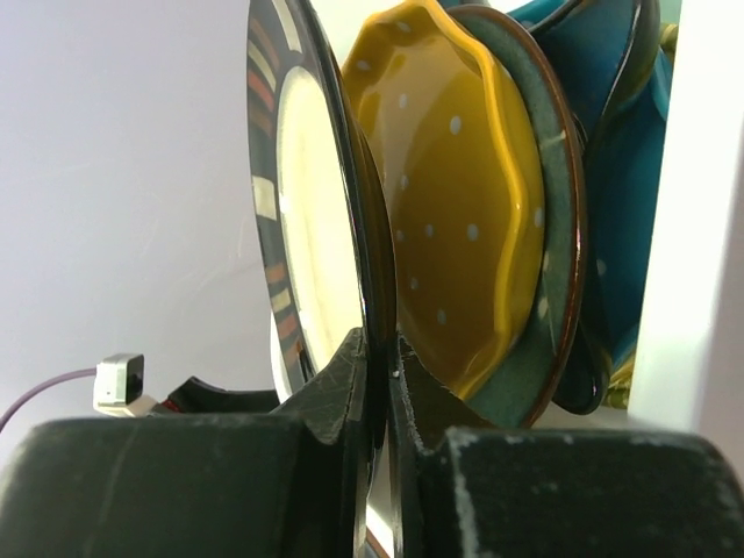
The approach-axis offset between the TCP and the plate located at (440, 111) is 10.4 centimeters.
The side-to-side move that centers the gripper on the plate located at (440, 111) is 2.7 centimeters to the right.
